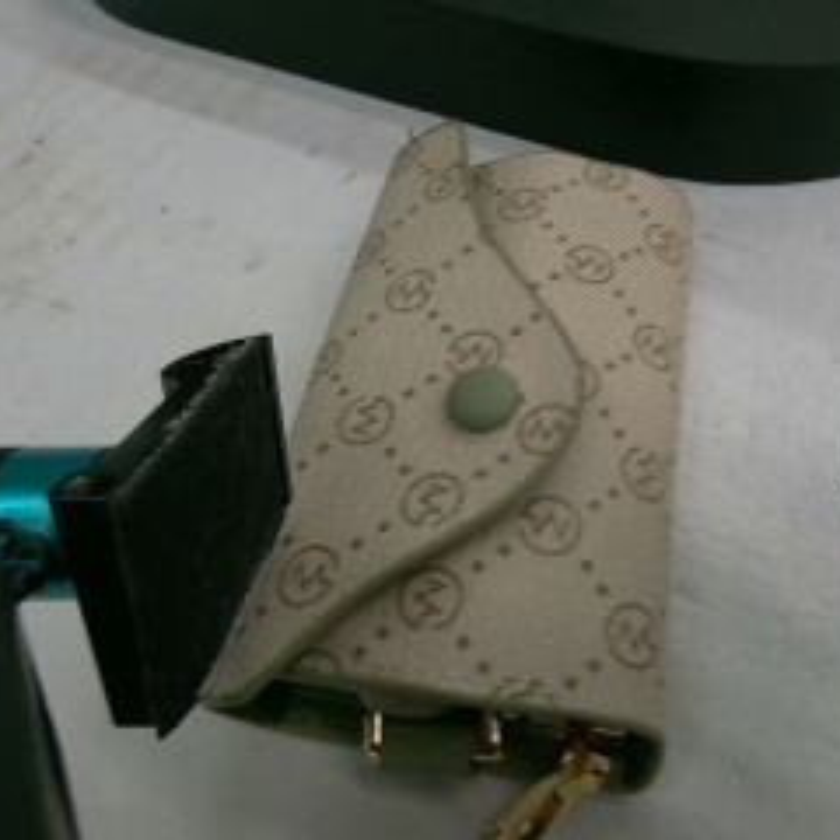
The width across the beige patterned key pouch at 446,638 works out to 5.7cm.
